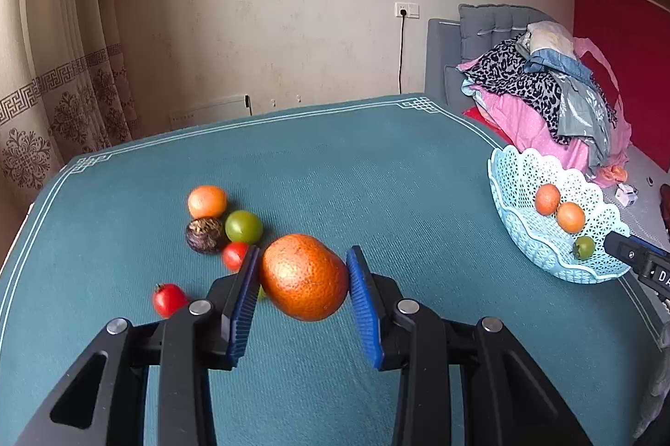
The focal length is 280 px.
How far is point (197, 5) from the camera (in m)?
1.066
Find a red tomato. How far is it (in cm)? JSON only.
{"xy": [167, 298], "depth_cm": 18.7}
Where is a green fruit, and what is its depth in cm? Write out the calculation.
Location: (244, 227)
Edges: (225, 224), (263, 230)
Size in the image = √((263 - 225)² + (230 - 224)²) = 38 px
Actual size ≈ 3.4 cm
Distance from the camera = focal length · actual size / size in the image = 280 · 3.4 / 38 = 25.1 cm
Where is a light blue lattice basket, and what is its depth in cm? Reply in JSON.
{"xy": [516, 175], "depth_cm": 28.2}
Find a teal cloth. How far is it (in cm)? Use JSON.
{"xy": [388, 175], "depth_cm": 34.2}
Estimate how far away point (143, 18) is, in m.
1.003
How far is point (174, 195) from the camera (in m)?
0.323
